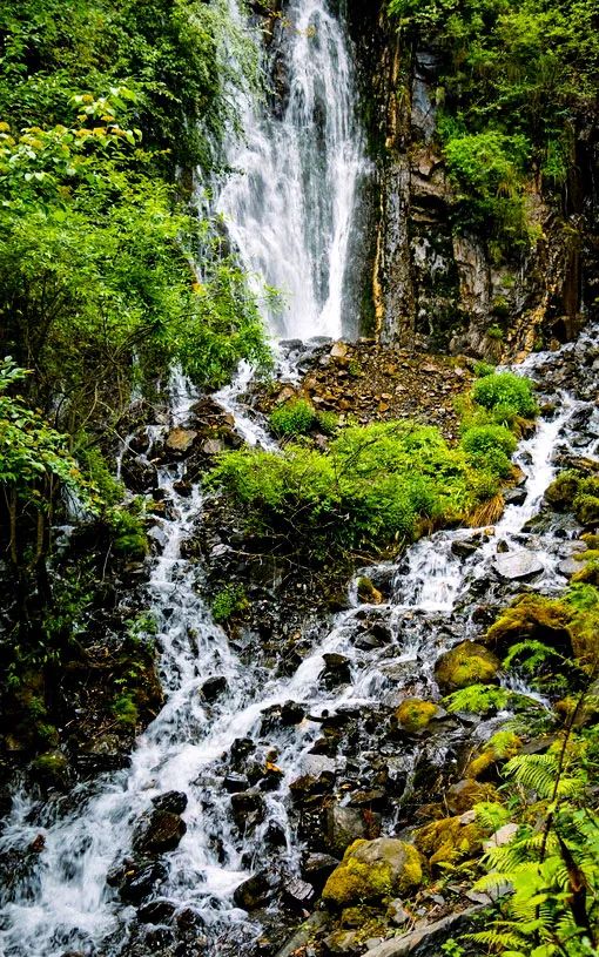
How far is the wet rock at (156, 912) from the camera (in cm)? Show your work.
Edges: (136, 916), (175, 909)
Real size ≈ 30.7 cm
Apparent size = √((175 − 136)² + (916 − 909)²) = 40 px
Focal length ≈ 600 px
Distance = focal length × real size / apparent size = 600 × 30.7 / 40 = 460.5 cm
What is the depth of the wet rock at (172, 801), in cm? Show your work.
Edges: (152, 802), (187, 802)
Real size ≈ 33.3 cm
Apparent size = 187 − 152 = 35 px
Distance = focal length × real size / apparent size = 600 × 33.3 / 35 = 570.9 cm
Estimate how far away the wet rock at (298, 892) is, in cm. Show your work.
Edges: (298, 877), (298, 910)
Real size ≈ 25.0 cm
Apparent size = 910 − 877 = 33 px
Distance = focal length × real size / apparent size = 600 × 25.0 / 33 = 454.5 cm
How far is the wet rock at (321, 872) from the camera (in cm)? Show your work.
Edges: (334, 857), (314, 889)
Real size ≈ 29.4 cm
Apparent size = √((334 − 314)² + (889 − 857)²) = 38 px
Distance = focal length × real size / apparent size = 600 × 29.4 / 38 = 464.2 cm
